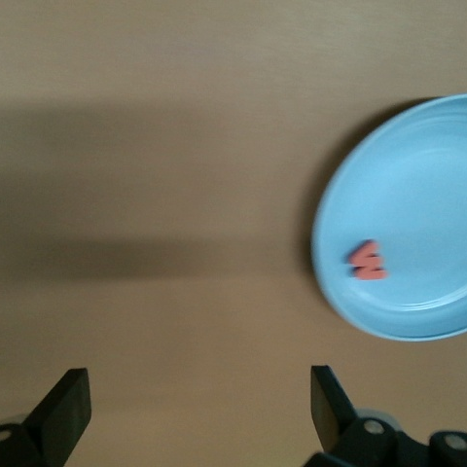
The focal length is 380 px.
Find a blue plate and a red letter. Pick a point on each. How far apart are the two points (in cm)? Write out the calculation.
Blue plate: at (432, 220), depth ≈ 29.7 cm
Red letter: at (366, 259), depth ≈ 30.1 cm
Gap in the image plane ≈ 6.0 cm
Depth gap = 30.1 − 29.7 = 0.4 cm
Straight-line distance = √(gap in the image plane² + depth gap²) = √(6.0² + 0.4²) = 6.0 cm
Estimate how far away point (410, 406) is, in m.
0.379
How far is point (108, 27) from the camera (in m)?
0.238
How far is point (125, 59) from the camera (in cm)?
24.6
